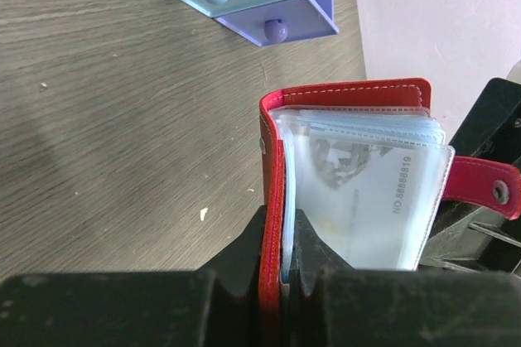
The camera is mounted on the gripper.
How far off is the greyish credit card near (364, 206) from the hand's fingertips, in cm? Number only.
3.7

